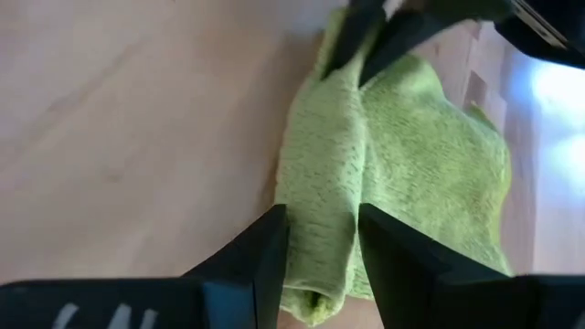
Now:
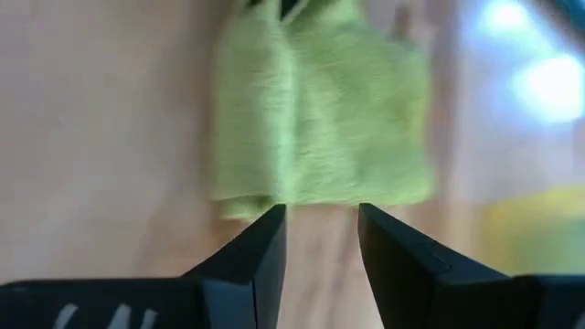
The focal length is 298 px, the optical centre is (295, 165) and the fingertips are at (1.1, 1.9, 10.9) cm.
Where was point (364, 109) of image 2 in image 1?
[437, 191]
